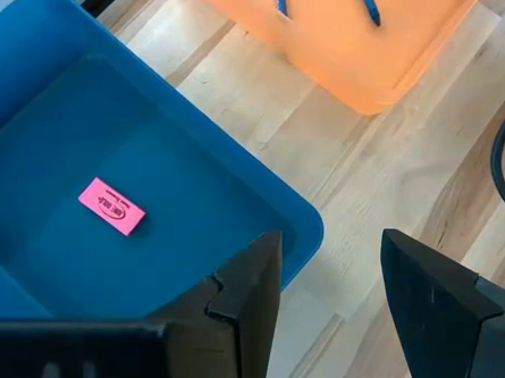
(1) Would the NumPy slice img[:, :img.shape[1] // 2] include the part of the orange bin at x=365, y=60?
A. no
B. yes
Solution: A. no
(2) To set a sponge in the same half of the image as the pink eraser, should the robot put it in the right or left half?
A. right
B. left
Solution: B. left
